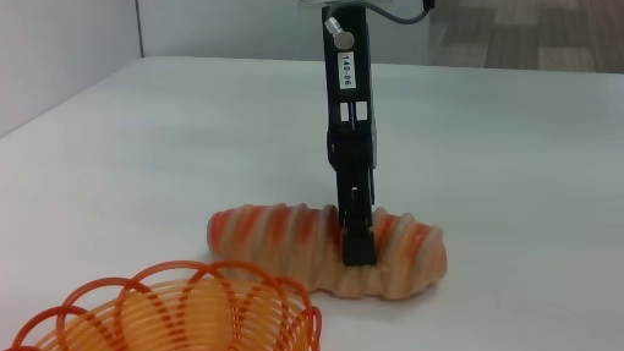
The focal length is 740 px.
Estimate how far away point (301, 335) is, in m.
0.341
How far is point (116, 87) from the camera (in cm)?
81.3
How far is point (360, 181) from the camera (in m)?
0.391
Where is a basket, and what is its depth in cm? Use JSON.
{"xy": [202, 344], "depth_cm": 36.5}
